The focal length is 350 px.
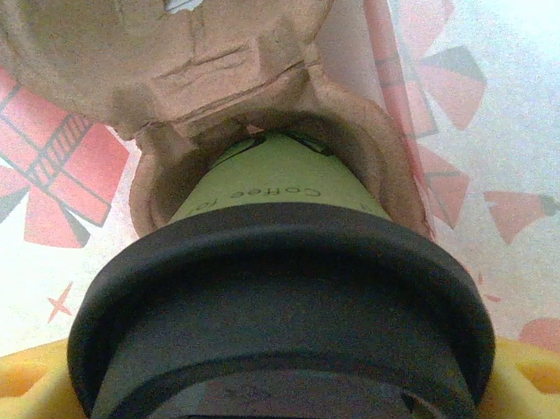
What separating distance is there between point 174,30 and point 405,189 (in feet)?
0.33

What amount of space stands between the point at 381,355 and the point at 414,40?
12.6cm

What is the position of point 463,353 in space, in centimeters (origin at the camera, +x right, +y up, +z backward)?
(3.8, -3.0, -7.1)

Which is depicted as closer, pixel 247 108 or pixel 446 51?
pixel 247 108

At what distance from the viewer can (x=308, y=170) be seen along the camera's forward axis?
87mm

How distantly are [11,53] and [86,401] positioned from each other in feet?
0.35

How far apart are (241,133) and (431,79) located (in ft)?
0.26

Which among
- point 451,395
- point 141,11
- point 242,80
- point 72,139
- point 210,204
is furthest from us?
point 72,139

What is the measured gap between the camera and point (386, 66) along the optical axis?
13.9cm

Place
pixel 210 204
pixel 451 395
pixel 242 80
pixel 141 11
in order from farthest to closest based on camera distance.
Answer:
pixel 141 11 > pixel 242 80 > pixel 210 204 > pixel 451 395

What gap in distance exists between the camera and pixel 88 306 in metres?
0.06

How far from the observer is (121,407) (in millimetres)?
53

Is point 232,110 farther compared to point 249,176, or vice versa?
point 232,110

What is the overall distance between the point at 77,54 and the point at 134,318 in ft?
0.32

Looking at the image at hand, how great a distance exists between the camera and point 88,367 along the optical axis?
7.4 centimetres

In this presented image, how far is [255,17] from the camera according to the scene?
0.352 feet

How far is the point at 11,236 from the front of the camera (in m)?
0.18

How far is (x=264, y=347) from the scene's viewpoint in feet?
0.15

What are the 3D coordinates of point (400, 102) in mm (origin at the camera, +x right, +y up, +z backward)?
(50, 45, -145)

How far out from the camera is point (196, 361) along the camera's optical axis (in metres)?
0.05

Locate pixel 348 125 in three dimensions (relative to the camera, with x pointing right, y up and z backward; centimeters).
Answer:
(2.2, 2.7, -11.3)

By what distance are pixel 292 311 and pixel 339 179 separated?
4.6cm

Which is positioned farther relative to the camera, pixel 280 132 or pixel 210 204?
pixel 280 132
